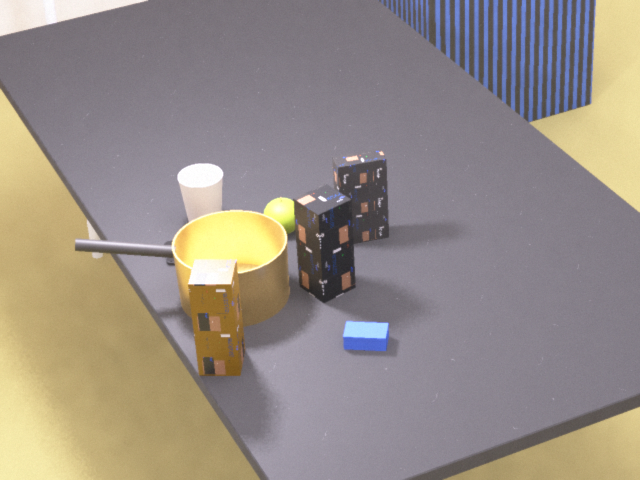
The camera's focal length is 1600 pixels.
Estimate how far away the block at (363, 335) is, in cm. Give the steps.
Physical span ≈ 7.6 cm
Opposite edges: (343, 335), (388, 337)
Apparent span = sqrt((388 - 343)^2 + (337 - 335)^2) = 45 px
Depth = focal length * physical span / apparent span = 1600 * 7.6 / 45 = 270.2 cm
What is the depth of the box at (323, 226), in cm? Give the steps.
Physical span ≈ 20.3 cm
Opposite edges: (321, 186), (329, 300)
Apparent span = sqrt((329 - 321)^2 + (300 - 186)^2) = 114 px
Depth = focal length * physical span / apparent span = 1600 * 20.3 / 114 = 284.9 cm
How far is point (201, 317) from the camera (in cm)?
259.1
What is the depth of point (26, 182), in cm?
442.1
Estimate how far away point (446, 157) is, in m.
3.204
